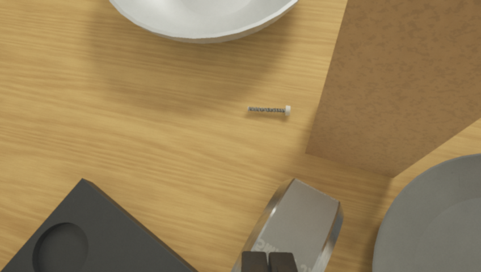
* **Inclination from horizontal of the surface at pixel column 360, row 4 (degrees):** 90
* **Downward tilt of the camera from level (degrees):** 69
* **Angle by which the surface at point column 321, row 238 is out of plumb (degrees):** 66
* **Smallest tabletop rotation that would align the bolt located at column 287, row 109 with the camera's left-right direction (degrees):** 6
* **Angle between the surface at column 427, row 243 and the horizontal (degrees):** 0
